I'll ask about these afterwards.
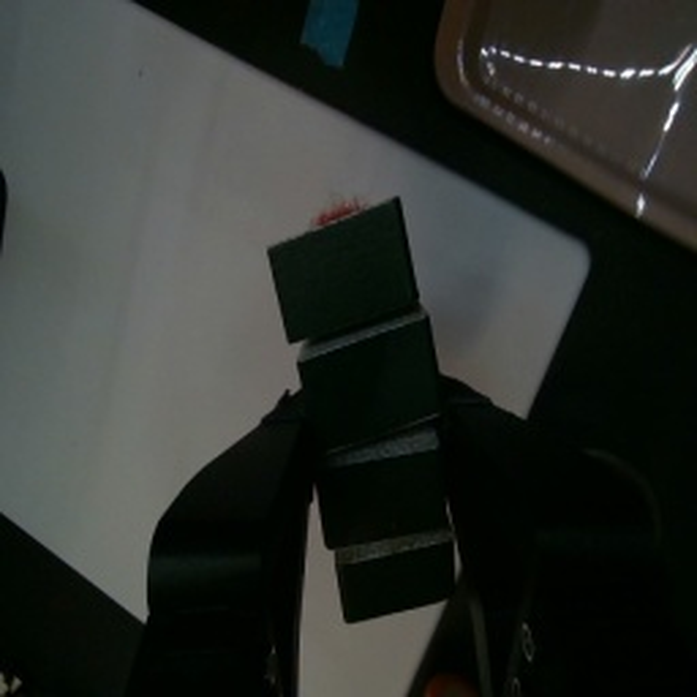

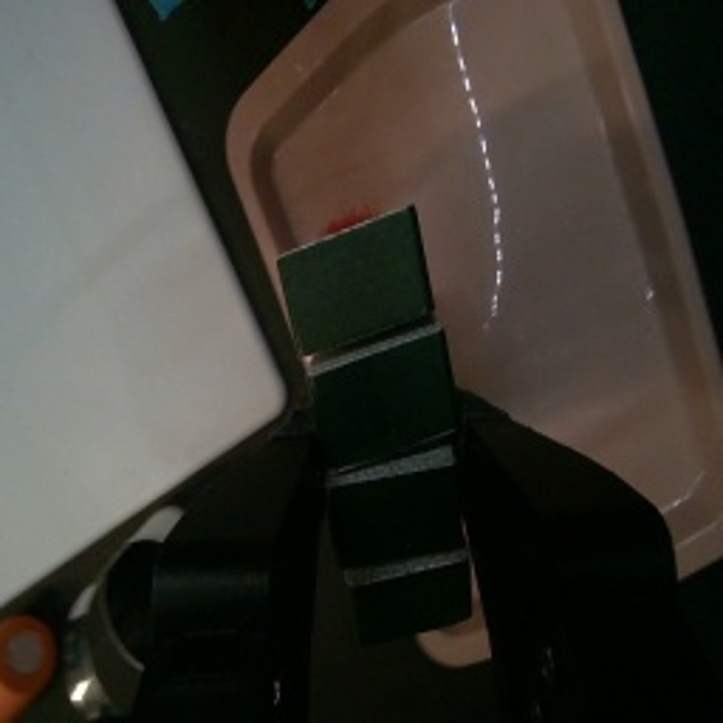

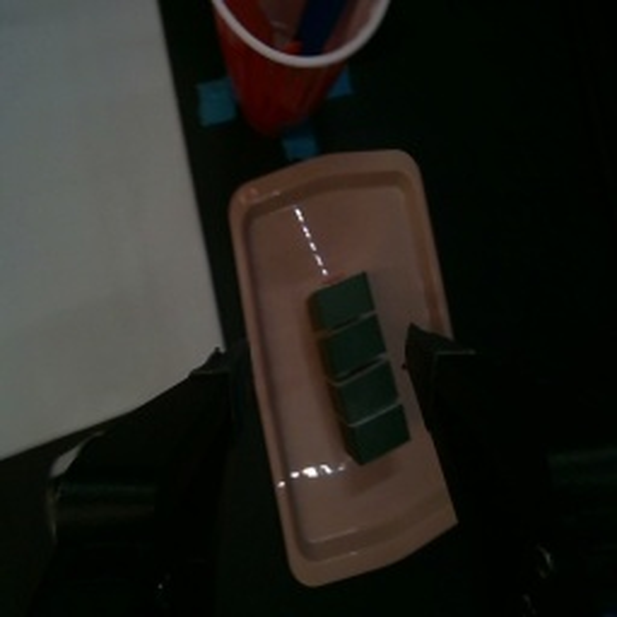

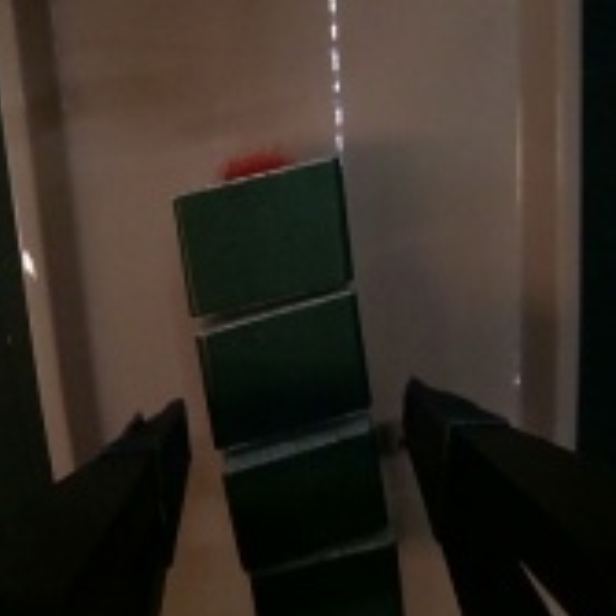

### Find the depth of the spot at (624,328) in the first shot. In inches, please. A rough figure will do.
Estimated at 8 inches.

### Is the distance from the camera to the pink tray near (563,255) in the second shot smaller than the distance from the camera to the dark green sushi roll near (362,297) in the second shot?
no

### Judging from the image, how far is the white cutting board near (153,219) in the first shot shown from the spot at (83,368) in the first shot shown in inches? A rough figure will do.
4 inches

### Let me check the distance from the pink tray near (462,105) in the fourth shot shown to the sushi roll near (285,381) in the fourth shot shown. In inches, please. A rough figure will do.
Looks like 3 inches.

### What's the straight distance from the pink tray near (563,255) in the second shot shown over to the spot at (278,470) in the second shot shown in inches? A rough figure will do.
Just about 6 inches.

